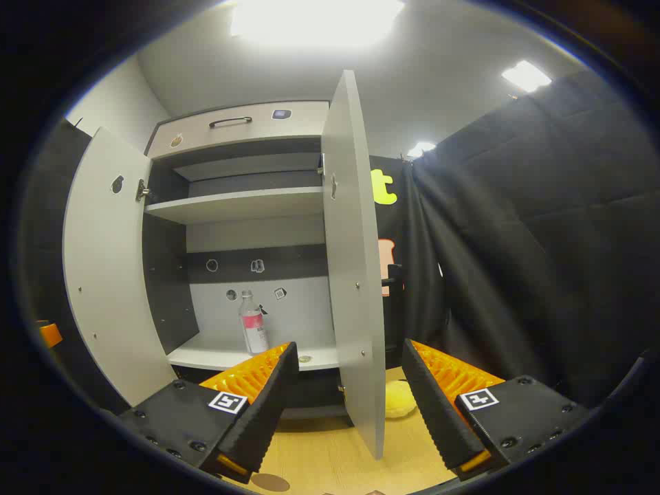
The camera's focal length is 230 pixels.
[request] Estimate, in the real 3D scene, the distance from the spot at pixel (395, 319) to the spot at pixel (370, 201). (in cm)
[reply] 88.9
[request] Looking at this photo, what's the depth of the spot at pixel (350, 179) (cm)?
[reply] 25.0
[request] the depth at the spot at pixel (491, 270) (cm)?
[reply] 70.0
